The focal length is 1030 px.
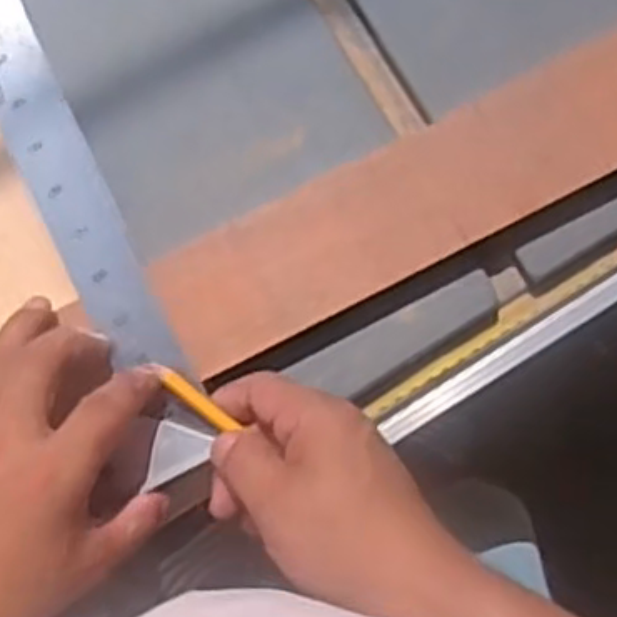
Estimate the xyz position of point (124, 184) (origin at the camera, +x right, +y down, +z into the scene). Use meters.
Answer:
(-0.097, -0.065, 0.534)

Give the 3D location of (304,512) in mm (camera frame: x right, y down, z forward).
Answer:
(-2, 87, 447)

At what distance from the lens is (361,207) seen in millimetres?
537

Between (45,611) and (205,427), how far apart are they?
4.39 inches

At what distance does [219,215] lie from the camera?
1.752ft

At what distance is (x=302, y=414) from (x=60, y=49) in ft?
0.790

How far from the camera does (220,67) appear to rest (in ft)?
1.824

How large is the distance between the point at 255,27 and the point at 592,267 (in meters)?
0.232

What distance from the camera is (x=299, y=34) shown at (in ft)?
1.837

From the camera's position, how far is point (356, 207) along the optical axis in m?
0.537

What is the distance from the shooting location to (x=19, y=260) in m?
0.531

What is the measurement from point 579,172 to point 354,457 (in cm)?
21.0

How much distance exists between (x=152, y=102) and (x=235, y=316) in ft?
0.417

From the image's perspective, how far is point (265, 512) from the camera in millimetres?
458

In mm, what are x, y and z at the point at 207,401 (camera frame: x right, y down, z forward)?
(-49, 44, 502)

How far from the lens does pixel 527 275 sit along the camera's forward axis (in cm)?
56.5

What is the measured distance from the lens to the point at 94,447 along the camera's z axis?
45.4cm

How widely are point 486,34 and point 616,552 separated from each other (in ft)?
3.264
